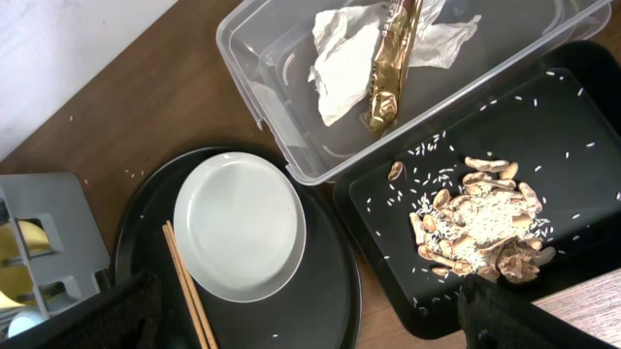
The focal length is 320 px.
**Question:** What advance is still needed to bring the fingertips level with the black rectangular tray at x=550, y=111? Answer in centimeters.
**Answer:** 23.5 centimeters from the fingertips.

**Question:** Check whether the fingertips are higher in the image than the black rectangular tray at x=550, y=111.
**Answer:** No.

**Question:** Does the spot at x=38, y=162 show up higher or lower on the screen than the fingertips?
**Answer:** The spot at x=38, y=162 is higher in the shot.

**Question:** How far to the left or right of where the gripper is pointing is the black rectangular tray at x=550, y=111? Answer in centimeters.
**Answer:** For the black rectangular tray at x=550, y=111: 23.8 centimeters right.

